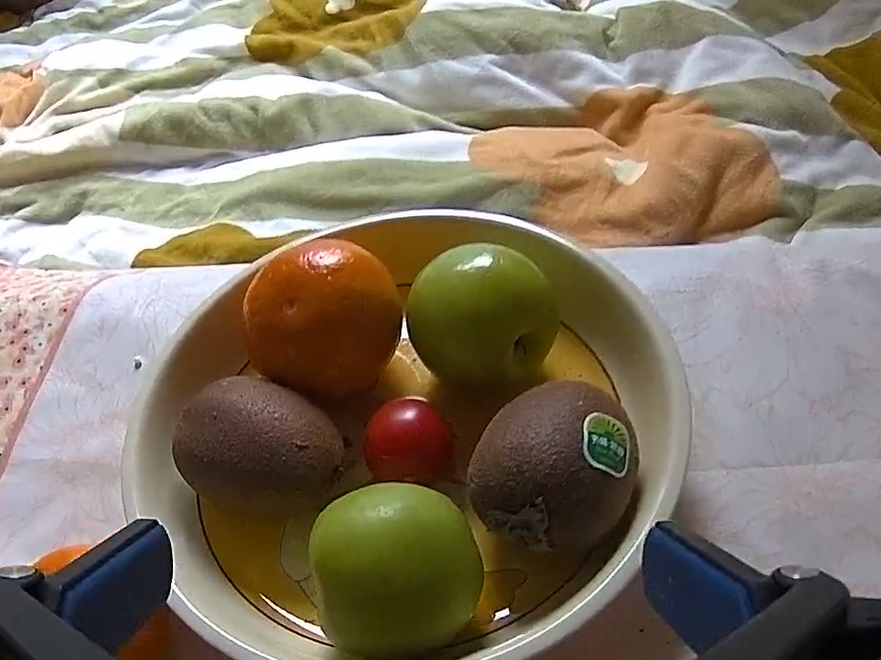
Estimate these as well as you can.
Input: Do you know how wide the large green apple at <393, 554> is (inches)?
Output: about 1.8 inches
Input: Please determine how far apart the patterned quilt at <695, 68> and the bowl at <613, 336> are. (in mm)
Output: about 549 millimeters
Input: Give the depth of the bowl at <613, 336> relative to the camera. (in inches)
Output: about 10.7 inches
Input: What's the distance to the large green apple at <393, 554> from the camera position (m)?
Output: about 0.194 meters
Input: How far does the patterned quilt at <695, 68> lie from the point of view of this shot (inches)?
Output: about 26.9 inches
